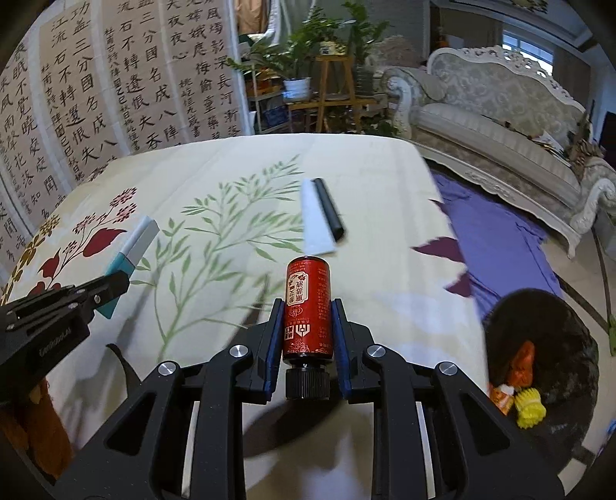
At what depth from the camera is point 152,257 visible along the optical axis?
19.4 centimetres

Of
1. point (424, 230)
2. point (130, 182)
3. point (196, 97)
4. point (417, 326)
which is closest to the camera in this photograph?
point (417, 326)

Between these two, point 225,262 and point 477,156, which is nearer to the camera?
point 225,262

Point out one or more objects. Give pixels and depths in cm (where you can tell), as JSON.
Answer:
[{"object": "black cap", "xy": [308, 383], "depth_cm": 8.9}, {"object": "dark trash bin", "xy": [546, 346]}]

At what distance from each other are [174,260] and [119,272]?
57mm

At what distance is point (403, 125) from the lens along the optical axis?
1414 millimetres

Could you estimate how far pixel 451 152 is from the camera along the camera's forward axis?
126.9cm

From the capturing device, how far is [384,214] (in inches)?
8.29

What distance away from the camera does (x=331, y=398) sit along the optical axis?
0.11 m

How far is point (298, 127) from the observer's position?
1.51 metres

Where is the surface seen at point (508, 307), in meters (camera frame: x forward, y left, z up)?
(0.211, -0.248, -0.073)

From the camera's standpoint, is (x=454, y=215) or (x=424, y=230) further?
(x=454, y=215)

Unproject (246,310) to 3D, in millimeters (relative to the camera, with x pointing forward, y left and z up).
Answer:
(153, 42, -42)

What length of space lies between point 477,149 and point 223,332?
5.213 ft

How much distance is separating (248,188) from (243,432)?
0.779 ft

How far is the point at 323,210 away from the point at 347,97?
1283mm

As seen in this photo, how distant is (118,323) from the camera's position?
14.3 cm

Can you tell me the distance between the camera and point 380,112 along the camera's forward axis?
2.31 metres
